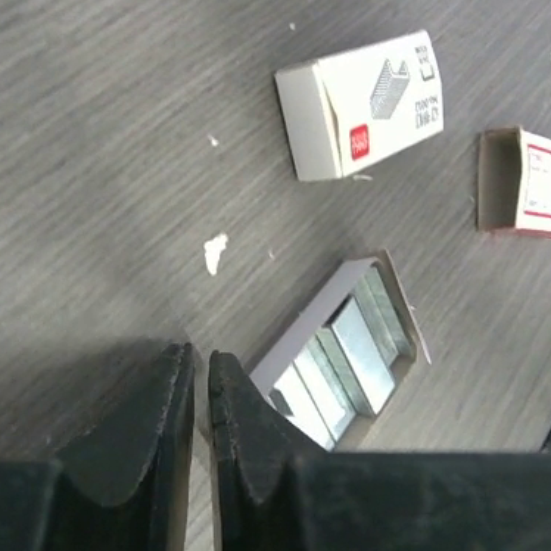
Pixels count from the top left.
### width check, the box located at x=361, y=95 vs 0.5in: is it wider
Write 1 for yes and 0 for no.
1

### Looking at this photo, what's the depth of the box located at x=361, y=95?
6.6in

